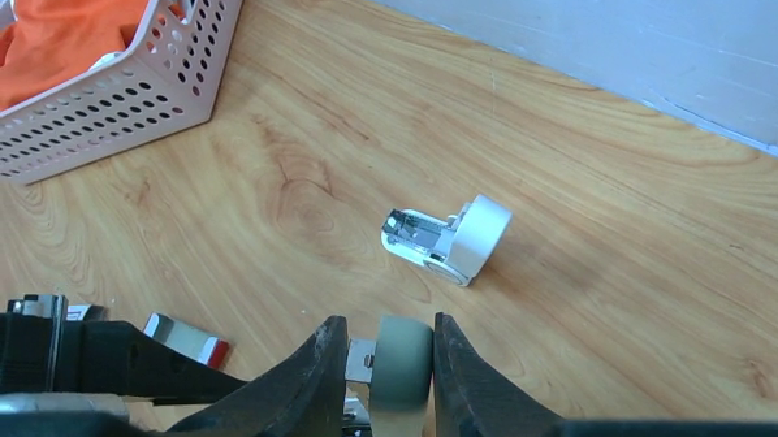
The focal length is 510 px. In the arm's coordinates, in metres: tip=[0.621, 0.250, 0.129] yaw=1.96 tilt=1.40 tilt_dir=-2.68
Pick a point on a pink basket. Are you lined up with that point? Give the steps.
Pink basket: at (154, 91)
Going straight down, the gripper lands at: (390, 327)
Error right in the picture ~ -0.232 m
Error up in the picture ~ 0.250 m
Picture right, in the arm's axes = (cos(yaw), sin(yaw)) = (cos(1.96), sin(1.96)) = (-0.379, 0.925)
Picture up, in the arm's axes = (-sin(yaw), cos(yaw)) = (-0.925, -0.379)
Move = error right * picture right + error up * picture up = -0.232 * (-0.379, 0.925) + 0.250 * (-0.925, -0.379) = (-0.143, -0.309) m
Goal = tip + move = (0.621, 0.250) + (-0.143, -0.309) = (0.478, -0.059) m
Length of the move = sqrt((-0.143)**2 + (-0.309)**2) = 0.340 m
Lined up (within 0.02 m)? 0.340 >= 0.02, so no
